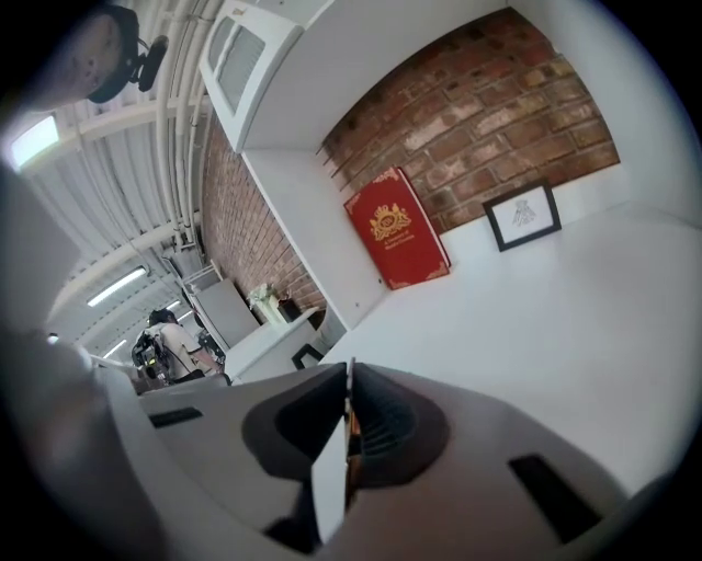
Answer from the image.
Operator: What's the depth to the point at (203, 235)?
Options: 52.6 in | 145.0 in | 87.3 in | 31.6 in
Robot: 87.3 in
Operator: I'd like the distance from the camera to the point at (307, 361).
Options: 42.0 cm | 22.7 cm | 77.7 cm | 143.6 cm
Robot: 77.7 cm
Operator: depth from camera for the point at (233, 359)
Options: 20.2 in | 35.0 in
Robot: 35.0 in
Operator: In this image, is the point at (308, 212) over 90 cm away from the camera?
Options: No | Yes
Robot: No
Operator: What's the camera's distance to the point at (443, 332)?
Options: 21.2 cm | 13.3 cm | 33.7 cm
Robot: 21.2 cm
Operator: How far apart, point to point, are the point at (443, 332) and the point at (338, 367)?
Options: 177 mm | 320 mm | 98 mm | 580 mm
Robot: 177 mm
